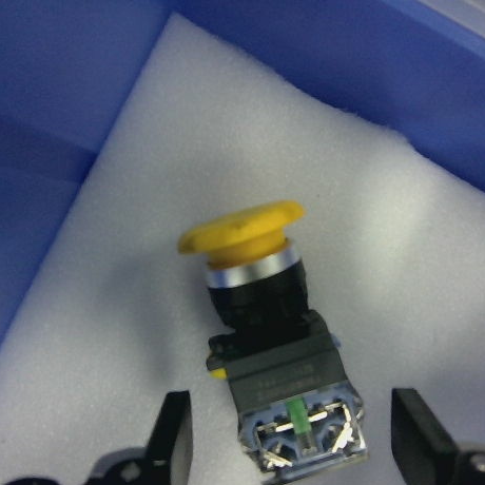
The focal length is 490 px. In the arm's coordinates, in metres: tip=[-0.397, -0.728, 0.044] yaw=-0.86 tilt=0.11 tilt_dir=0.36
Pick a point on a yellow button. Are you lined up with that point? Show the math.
Yellow button: at (238, 238)
Where the gripper would land: (291, 416)
Offset right in the image ≈ -0.016 m
Offset up in the image ≈ 0.058 m
Image right, in the arm's axes = (cos(yaw), sin(yaw)) = (cos(-0.86), sin(-0.86)) = (0.652, -0.758)
Image up, in the arm's axes = (-sin(yaw), cos(yaw)) = (0.758, 0.652)
Move = offset right × image right + offset up × image up = -0.016 × (0.652, -0.758) + 0.058 × (0.758, 0.652) = (0.034, 0.050) m
Goal = tip + move = (-0.397, -0.728) + (0.034, 0.050) = (-0.363, -0.678) m
Distance to move = √(0.034² + 0.050²) = 0.060 m
Lined up (within 0.02 m)? 0.060 ≥ 0.02, so no
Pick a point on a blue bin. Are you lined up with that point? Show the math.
Blue bin: at (27, 70)
Where the gripper would land: (291, 416)
Offset right in the image ≈ -0.062 m
Offset up in the image ≈ 0.095 m
Image right, in the arm's axes = (cos(yaw), sin(yaw)) = (cos(-0.86), sin(-0.86)) = (0.652, -0.758)
Image up, in the arm's axes = (-sin(yaw), cos(yaw)) = (0.758, 0.652)
Move = offset right × image right + offset up × image up = -0.062 × (0.652, -0.758) + 0.095 × (0.758, 0.652) = (0.032, 0.109) m
Goal = tip + move = (-0.397, -0.728) + (0.032, 0.109) = (-0.365, -0.619) m
Distance to move = √(0.032² + 0.109²) = 0.114 m
Lined up (within 0.02 m)? 0.114 ≥ 0.02, so no
